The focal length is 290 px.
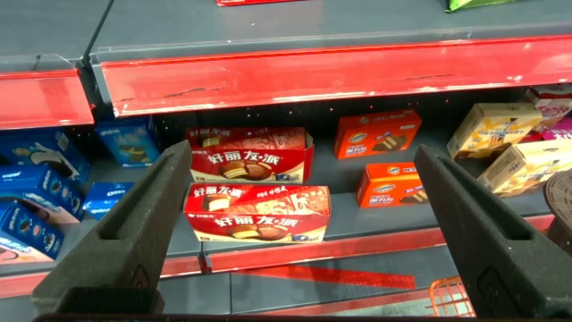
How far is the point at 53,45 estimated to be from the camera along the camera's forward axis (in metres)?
0.227

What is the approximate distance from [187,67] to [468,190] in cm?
20.9

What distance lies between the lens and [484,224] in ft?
0.273

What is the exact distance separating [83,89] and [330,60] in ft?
0.639

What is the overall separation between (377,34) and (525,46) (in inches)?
5.42

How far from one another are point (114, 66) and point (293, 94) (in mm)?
142

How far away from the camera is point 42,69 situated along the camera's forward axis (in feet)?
0.700

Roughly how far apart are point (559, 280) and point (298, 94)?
216mm

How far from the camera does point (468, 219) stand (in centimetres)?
9.0

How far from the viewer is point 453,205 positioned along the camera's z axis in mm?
98

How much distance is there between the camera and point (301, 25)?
24.3cm

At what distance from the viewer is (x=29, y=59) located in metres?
0.214

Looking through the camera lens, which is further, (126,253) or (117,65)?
(117,65)

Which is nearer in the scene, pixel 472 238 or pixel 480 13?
pixel 472 238

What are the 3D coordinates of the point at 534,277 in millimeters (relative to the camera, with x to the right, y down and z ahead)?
(58, 27, 67)

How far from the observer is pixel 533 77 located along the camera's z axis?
0.905 feet

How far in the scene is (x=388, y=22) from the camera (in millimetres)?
244

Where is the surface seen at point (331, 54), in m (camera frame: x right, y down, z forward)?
(0.039, -0.088, 0.241)

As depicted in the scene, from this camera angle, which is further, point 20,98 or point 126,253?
point 20,98

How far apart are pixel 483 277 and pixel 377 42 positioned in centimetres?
20.4

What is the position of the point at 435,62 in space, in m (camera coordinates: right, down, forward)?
(0.133, -0.086, 0.254)
